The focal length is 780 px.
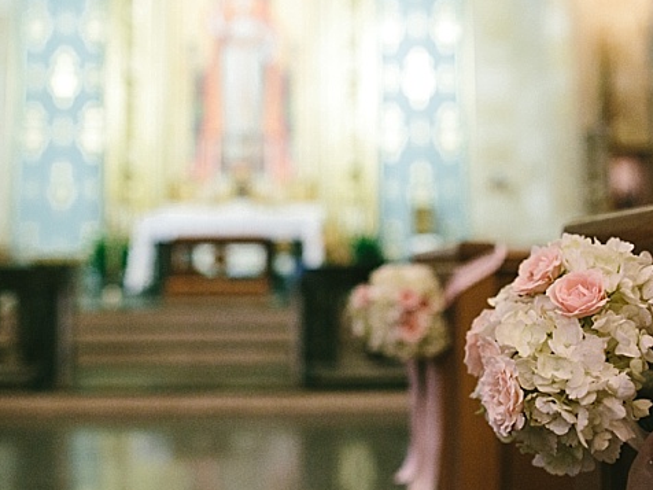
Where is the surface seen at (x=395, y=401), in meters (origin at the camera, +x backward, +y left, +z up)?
(-5.35, -0.47, -1.05)

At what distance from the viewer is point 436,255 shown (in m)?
2.88

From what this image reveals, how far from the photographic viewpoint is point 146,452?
4188 millimetres

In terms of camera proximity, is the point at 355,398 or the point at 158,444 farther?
the point at 355,398

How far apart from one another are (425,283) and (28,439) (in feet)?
9.82

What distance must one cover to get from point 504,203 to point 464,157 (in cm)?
82

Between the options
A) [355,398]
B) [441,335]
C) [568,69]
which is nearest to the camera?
[441,335]

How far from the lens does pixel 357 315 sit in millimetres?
2815

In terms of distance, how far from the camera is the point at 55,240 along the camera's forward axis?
34.1 ft

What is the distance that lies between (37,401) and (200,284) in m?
3.52

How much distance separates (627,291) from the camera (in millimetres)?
1271

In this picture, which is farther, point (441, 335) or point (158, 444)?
point (158, 444)

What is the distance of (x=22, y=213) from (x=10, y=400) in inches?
223

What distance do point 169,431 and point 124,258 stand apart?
5566 mm

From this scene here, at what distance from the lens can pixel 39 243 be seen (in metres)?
10.4

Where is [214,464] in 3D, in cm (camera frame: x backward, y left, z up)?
(-391, 56, -109)

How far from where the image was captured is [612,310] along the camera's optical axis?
4.20 ft

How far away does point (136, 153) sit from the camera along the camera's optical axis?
10.3 m

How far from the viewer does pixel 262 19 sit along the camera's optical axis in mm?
10548

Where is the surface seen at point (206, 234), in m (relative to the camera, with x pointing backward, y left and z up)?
(-8.86, 1.37, 0.13)

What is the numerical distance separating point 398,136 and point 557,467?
950 centimetres

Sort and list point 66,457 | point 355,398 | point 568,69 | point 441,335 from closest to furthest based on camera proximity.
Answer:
point 441,335 < point 66,457 < point 355,398 < point 568,69
